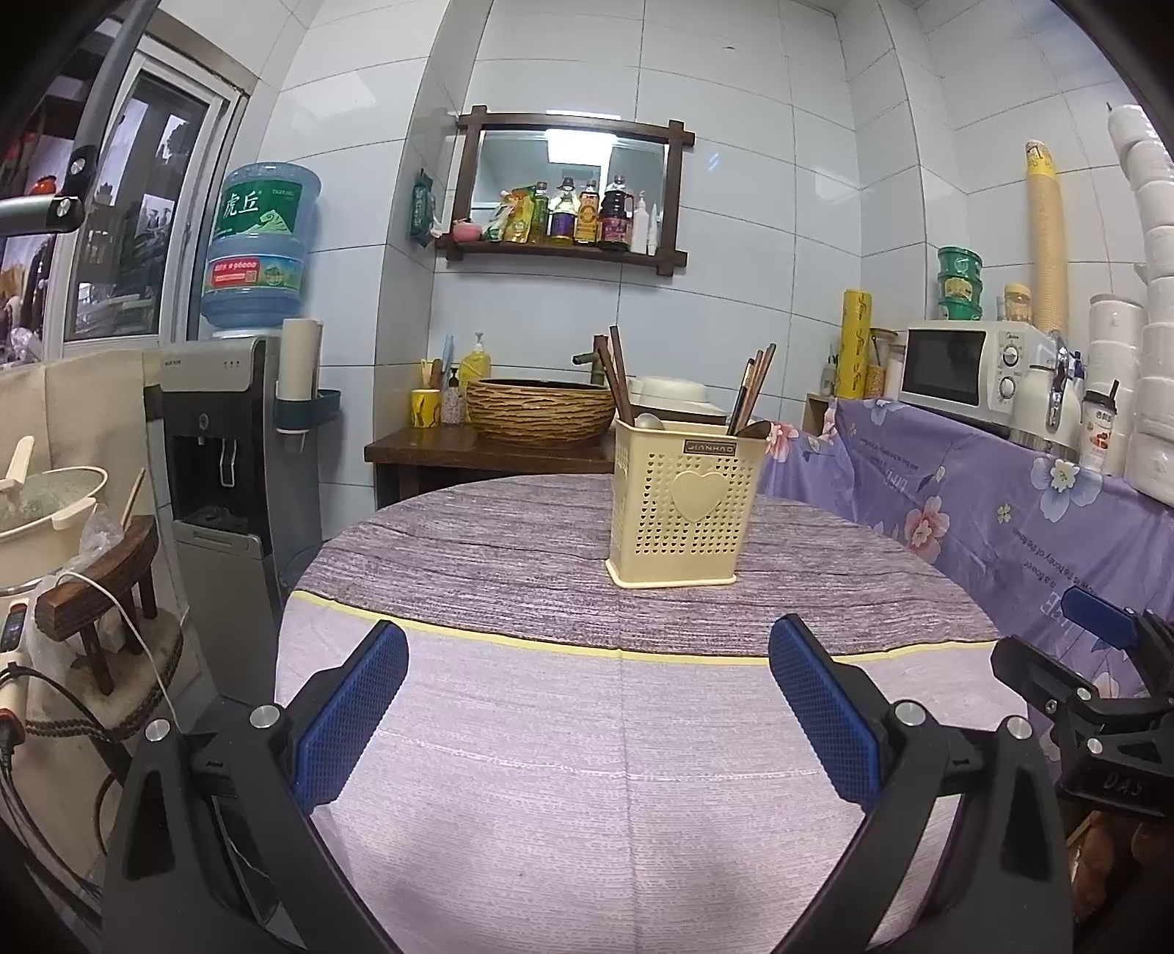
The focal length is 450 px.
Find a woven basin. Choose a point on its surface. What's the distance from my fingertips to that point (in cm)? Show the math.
Where the fingertips would meet: at (587, 609), depth ≈ 13.1 cm
Woven basin: at (507, 409), depth ≈ 99.1 cm
Ahead = object depth - fingertip depth = 99.1 - 13.1 = 86.0 cm
Right of the fingertips ≈ -18.1 cm
Down from the fingertips ≈ -22.2 cm
Distance = sqrt(ahead^2 + right^2 + down^2) = sqrt(86.0^2 + (-18.1)^2 + (-22.2)^2) = 90.6 cm
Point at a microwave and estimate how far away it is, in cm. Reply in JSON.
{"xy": [963, 369], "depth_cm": 78.8}
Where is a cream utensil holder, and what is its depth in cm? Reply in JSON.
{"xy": [682, 485], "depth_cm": 40.6}
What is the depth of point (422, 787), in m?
0.188
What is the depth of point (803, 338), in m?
1.383
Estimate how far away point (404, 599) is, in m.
0.367
